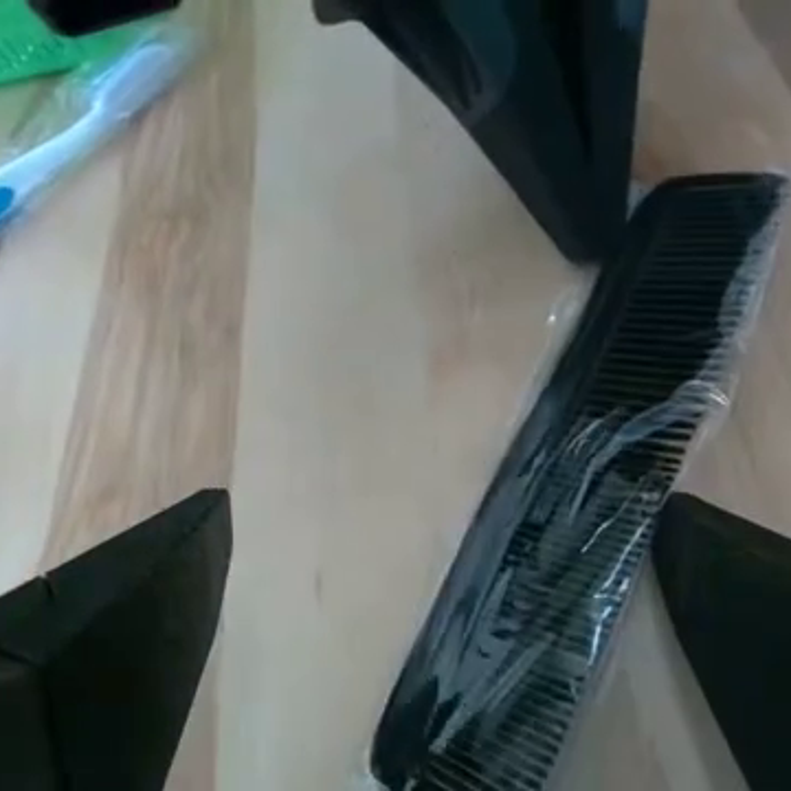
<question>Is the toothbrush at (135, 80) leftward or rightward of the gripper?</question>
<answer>left</answer>
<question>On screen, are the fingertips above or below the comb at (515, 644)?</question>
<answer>above</answer>
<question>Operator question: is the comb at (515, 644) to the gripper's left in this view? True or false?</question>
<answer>false</answer>
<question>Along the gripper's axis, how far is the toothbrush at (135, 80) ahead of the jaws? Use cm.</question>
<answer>16.6 centimeters</answer>
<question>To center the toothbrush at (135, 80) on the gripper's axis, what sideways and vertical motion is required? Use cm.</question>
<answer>left: 9.2 centimeters, then up: 7.2 centimeters</answer>
